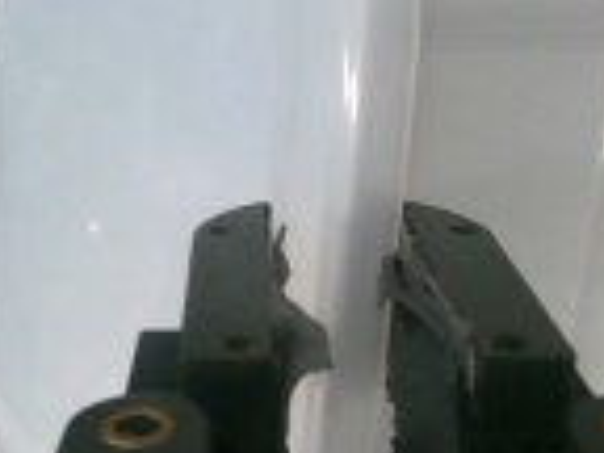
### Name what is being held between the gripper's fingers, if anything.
Nothing is held

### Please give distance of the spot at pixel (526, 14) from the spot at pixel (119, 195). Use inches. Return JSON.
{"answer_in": 2.9}

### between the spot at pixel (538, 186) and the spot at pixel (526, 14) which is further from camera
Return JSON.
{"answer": "spot at pixel (538, 186)"}

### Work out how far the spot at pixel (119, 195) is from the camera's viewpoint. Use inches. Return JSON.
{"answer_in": 6.2}

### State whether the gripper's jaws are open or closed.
Open

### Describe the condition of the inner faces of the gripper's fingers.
They are ragged, with torn dark grey material peeling off them.

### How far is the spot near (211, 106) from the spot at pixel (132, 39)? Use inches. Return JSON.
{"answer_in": 1.0}

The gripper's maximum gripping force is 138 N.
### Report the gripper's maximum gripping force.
The gripper's maximum gripping force is 138 N.

